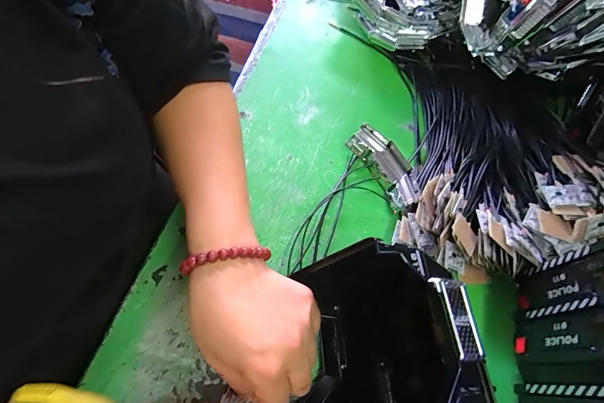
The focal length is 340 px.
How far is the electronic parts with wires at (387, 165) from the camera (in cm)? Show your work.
Edges: (358, 129), (418, 201)
Real size ≈ 10.0 cm
Size in the image = sqrt((418 - 358)^2 + (201 - 129)^2) = 94 px
Distance from the camera = focal length * real size / size in the image = 340 * 10.0 / 94 = 36.2 cm
